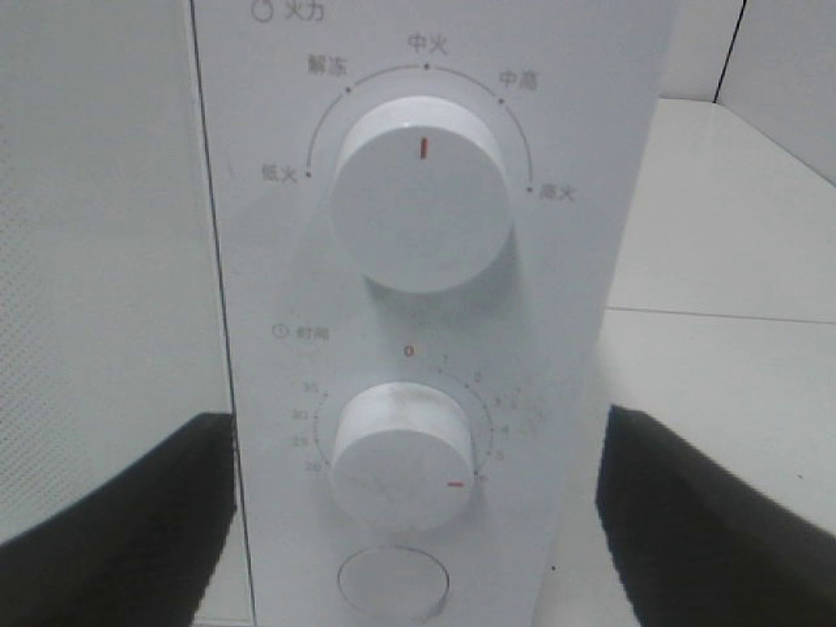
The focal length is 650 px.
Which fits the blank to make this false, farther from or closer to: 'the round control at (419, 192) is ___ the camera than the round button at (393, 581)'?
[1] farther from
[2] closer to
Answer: 1
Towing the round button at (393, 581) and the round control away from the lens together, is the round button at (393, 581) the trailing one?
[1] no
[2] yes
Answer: 1
